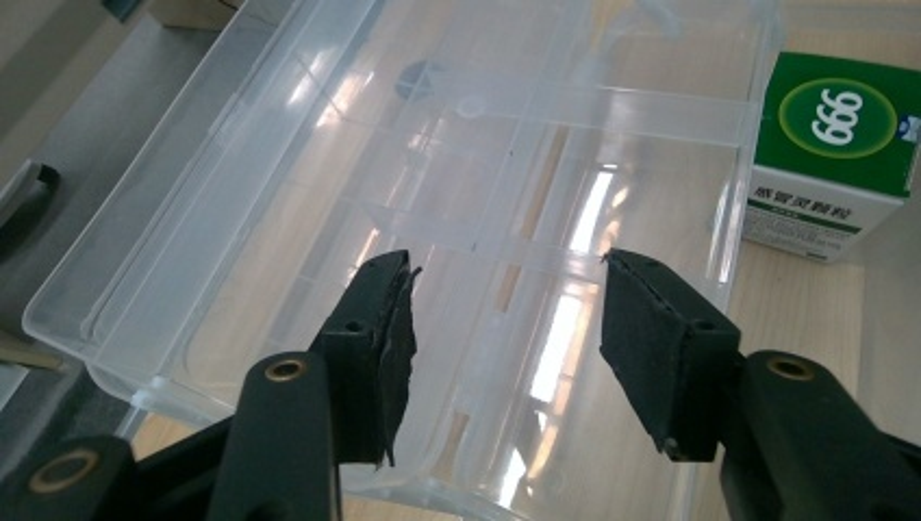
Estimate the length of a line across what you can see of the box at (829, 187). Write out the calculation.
True span ≈ 11.5 cm
Edge pixels: (818, 259), (850, 62)
Apparent span = sqrt((850 - 818)^2 + (259 - 62)^2) = 200 px
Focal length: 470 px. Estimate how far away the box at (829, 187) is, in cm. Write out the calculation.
Distance from the camera = focal length * true span / apparent span = 470 * 11.5 / 200 = 27.0 cm
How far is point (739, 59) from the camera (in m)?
0.371
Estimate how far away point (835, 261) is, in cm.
29.2
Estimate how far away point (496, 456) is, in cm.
29.9
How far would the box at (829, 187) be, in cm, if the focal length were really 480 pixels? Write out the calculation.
Distance from the camera = focal length * true span / apparent span = 480 * 11.5 / 200 = 27.6 cm
